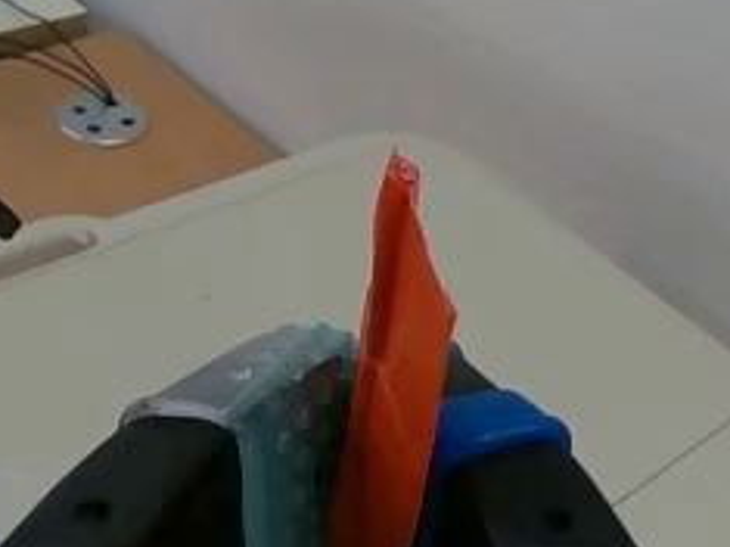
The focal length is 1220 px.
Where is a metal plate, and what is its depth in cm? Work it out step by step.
Pixel: (104, 122)
Opposite edges: (57, 119), (147, 119)
Size in the image = 147 - 57 = 90 px
Real size ≈ 7.5 cm
Depth = focal length × real size / size in the image = 1220 × 7.5 / 90 = 101.7 cm
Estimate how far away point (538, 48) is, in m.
0.826
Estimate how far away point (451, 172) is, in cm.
70.2
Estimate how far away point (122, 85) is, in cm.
108.6
